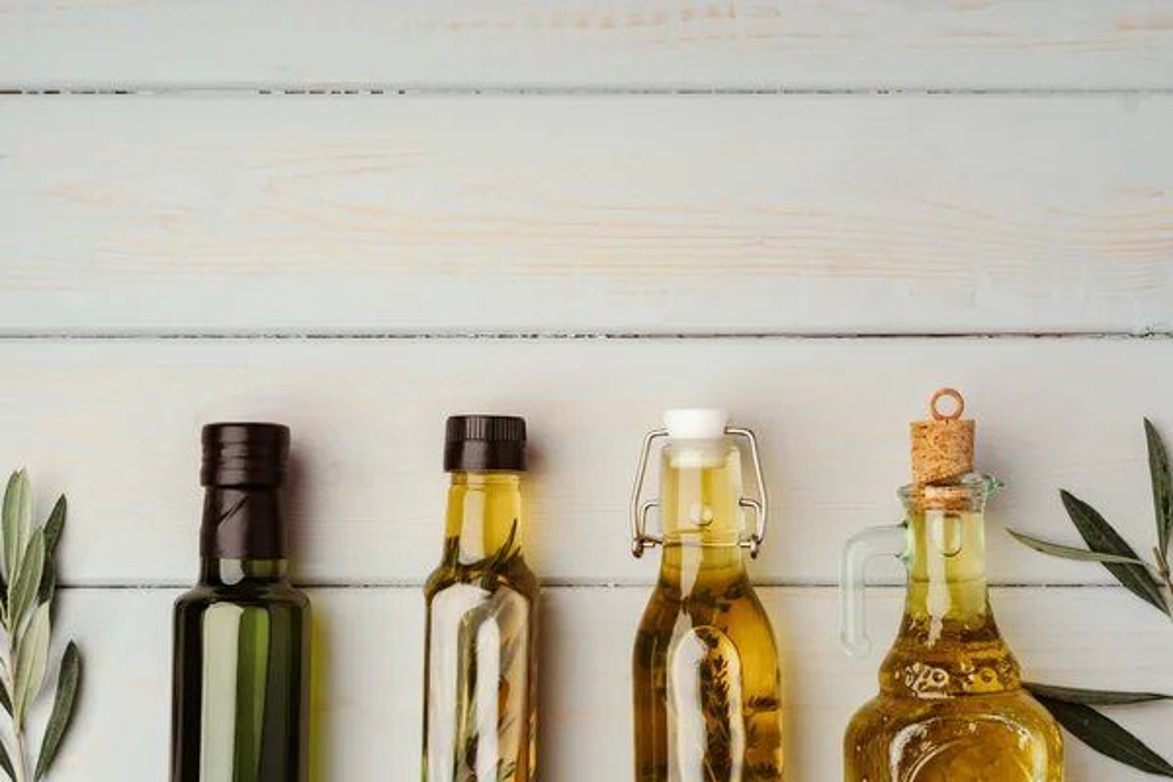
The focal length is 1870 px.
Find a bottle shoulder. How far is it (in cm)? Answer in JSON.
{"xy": [955, 738], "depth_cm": 69.5}
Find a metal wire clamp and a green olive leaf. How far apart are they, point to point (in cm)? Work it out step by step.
Metal wire clamp: at (745, 501), depth ≈ 74.3 cm
Green olive leaf: at (1074, 552), depth ≈ 73.7 cm
Gap in the image plane ≈ 13.1 cm
Depth gap = 74.3 - 73.7 = 0.6 cm
Distance = √(gap in the image plane² + depth gap²) = √(13.1² + 0.6²) = 13.1 cm
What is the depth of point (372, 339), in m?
0.764
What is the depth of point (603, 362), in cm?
76.2
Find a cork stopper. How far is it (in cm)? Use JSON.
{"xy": [943, 442], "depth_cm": 72.2}
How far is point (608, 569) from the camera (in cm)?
75.6
